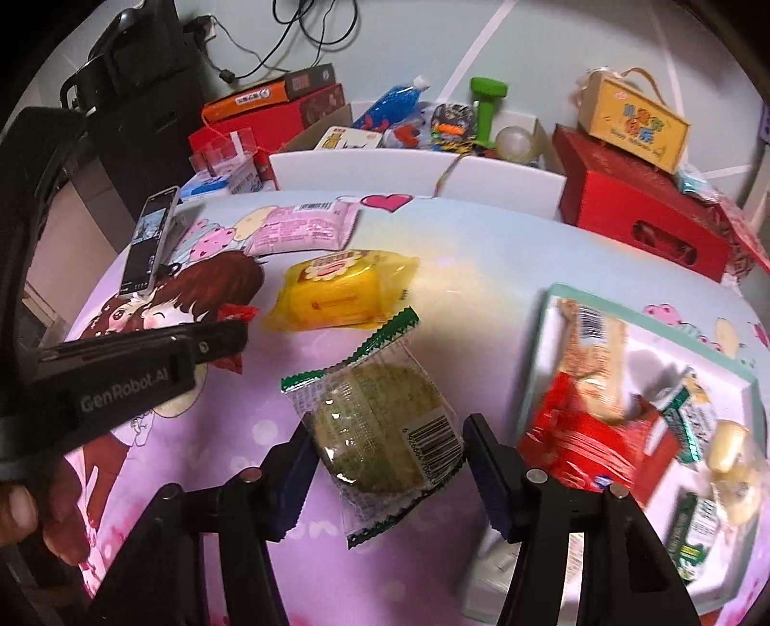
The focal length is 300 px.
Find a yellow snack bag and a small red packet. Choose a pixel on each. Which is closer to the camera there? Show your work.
Yellow snack bag: pixel (349, 288), depth ≈ 19.0 cm
Small red packet: pixel (228, 311), depth ≈ 15.8 cm
Depths: 15.8 < 19.0
Answer: small red packet
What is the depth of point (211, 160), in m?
0.383
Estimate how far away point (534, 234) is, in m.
0.272
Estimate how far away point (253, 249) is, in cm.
26.5
